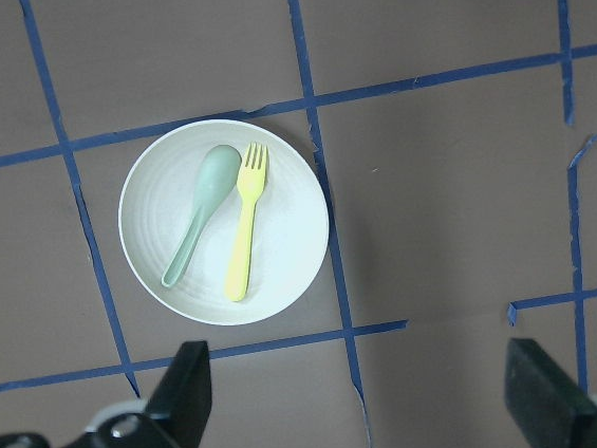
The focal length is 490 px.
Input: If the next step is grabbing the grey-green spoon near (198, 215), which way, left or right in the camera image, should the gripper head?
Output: left
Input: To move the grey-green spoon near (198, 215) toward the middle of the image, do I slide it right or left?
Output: right
